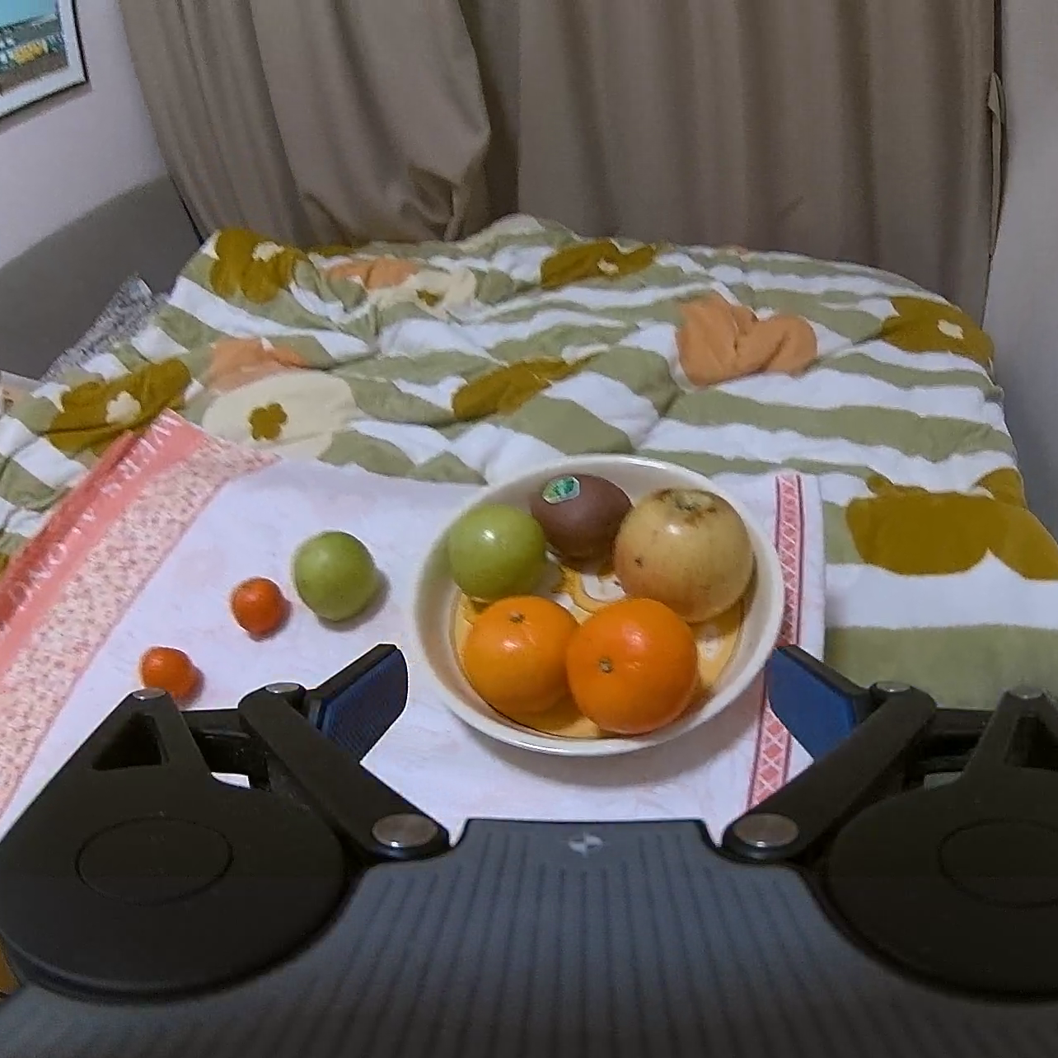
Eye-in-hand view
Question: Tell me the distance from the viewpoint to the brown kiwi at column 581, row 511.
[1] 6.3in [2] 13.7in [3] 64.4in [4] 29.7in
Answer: [2]

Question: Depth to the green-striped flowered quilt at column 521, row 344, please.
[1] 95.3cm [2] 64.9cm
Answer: [1]

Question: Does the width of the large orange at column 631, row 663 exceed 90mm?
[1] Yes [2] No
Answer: [2]

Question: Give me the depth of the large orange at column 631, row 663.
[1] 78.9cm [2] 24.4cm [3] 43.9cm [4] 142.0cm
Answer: [2]

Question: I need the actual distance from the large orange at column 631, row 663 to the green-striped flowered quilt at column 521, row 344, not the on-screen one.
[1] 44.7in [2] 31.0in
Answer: [2]

